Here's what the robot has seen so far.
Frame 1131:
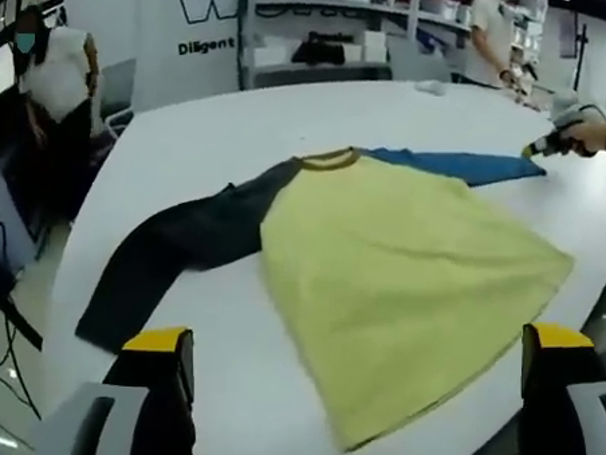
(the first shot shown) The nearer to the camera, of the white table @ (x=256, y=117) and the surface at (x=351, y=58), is the white table @ (x=256, y=117).
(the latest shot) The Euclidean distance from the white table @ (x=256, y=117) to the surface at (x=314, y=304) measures 608 millimeters.
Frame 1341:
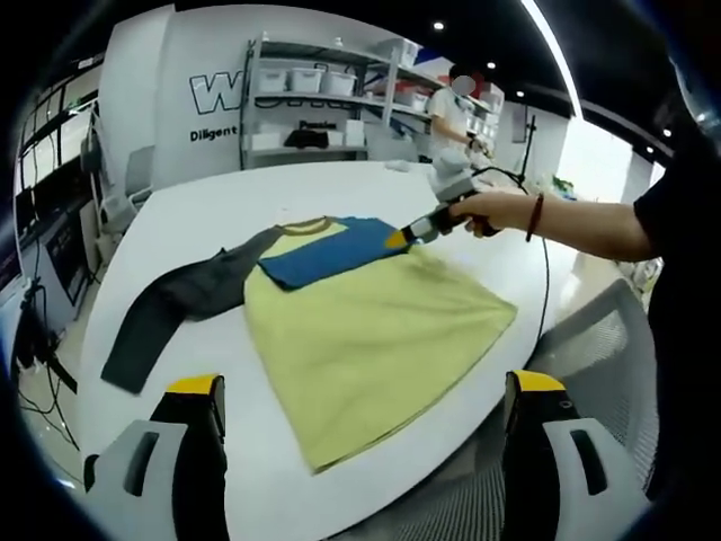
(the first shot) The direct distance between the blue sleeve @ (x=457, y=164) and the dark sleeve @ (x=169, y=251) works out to 503 millimeters.
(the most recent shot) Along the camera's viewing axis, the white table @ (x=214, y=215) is 514 millimeters out.
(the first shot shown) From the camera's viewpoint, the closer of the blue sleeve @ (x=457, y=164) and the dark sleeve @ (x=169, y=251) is the dark sleeve.
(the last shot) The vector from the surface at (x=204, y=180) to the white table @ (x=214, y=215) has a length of 470 millimeters.
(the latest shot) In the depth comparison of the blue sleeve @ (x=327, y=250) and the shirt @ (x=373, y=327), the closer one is the shirt.
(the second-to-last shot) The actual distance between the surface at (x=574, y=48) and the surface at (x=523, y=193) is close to 2047 millimeters.
